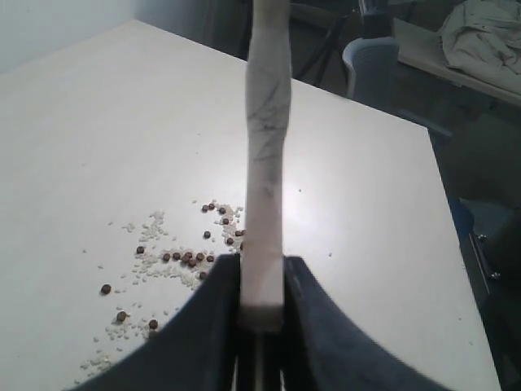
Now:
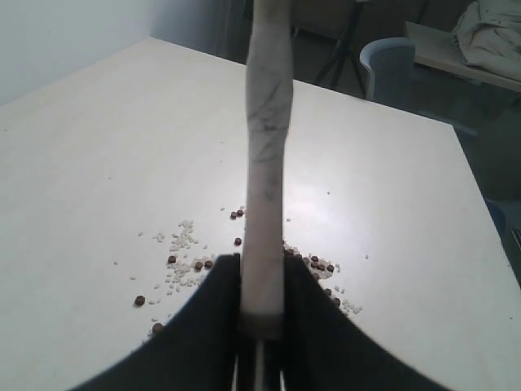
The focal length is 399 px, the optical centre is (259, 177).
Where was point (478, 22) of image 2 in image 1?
[462, 25]
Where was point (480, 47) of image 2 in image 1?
[462, 50]
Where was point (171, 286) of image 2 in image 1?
[137, 276]
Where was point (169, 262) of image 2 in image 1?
[137, 253]
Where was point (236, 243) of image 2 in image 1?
[205, 237]
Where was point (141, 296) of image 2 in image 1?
[107, 285]
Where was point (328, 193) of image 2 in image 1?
[299, 190]
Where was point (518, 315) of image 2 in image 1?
[467, 316]
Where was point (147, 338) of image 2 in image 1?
[111, 326]
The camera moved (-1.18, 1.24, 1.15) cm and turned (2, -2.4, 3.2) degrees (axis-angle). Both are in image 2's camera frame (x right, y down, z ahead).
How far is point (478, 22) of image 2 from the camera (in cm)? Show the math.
Match in image 1: (462, 25)
Lens distortion: small
With the camera's turn undone = (462, 25) rotated by (-2, 2.4, -3.2) degrees = (472, 26)
Shift in x = 472 - 478 = -6 px, too small to triangulate
Estimated depth ≈ 139.5 cm
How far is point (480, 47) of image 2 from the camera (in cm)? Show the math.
Match in image 1: (462, 50)
Lens distortion: small
With the camera's turn undone = (462, 50) rotated by (-2, 2.4, -3.2) degrees = (474, 51)
Shift in x = 474 - 480 = -6 px, too small to triangulate
Estimated depth ≈ 136.1 cm
